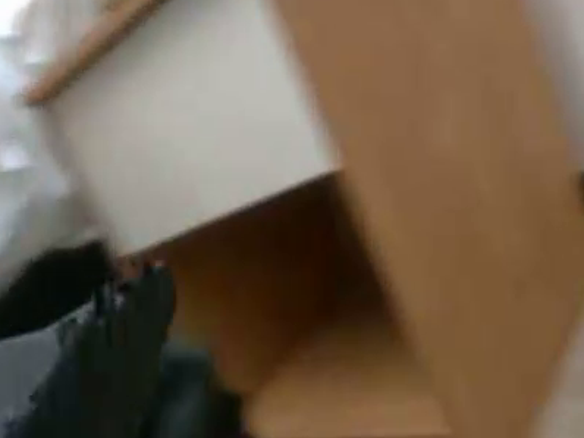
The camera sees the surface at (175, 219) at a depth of 74.3 centimetres.
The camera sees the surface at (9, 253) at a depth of 81.2 centimetres.
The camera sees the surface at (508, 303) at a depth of 66.9 centimetres.
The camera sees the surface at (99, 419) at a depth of 10.3 centimetres.
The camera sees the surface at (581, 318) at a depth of 74.4 centimetres.
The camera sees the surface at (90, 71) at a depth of 72.0 centimetres.
